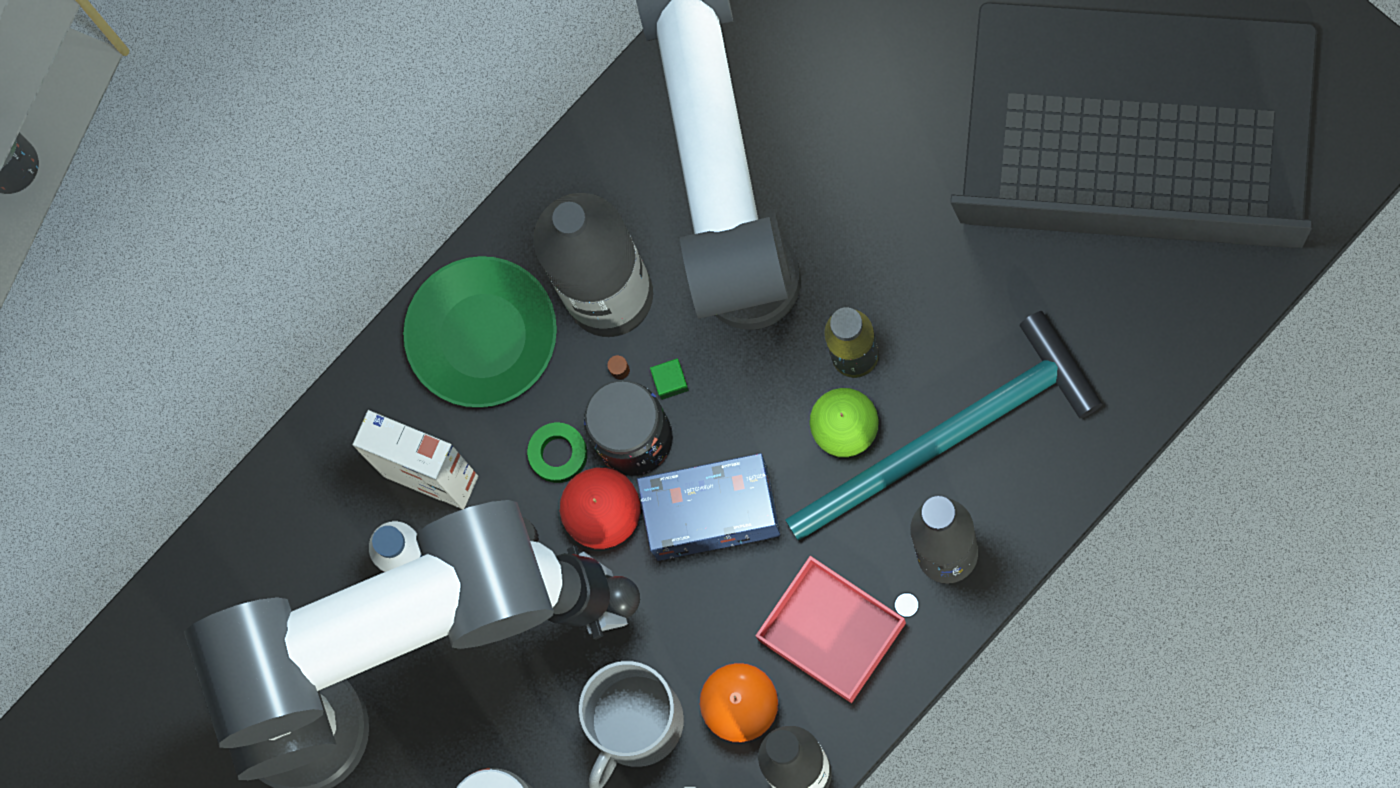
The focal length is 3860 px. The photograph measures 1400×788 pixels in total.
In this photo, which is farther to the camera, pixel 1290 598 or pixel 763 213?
pixel 1290 598

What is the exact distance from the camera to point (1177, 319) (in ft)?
12.445

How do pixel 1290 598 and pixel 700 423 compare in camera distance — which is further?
pixel 1290 598

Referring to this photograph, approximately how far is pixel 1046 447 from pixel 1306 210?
1.145 feet

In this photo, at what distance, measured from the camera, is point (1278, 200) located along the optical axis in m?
3.795

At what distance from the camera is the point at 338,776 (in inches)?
147.70

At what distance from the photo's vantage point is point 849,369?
3.775m

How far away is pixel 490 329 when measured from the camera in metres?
3.856

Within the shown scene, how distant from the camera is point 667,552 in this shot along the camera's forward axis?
12.337ft

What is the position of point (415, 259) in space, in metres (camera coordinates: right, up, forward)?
(-0.347, 0.164, 4.698)

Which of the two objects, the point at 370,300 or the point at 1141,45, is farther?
the point at 370,300

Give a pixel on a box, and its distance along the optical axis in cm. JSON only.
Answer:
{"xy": [415, 459], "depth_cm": 366.6}

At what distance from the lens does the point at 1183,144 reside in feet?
12.517

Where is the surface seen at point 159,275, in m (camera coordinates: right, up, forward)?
(-0.663, 0.145, 4.726)

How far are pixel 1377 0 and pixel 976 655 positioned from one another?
127.4 cm

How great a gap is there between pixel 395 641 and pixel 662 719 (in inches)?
15.68

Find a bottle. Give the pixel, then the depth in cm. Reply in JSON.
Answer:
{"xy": [593, 264], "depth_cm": 360.3}

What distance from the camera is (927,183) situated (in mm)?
3846

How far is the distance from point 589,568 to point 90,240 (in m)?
1.352
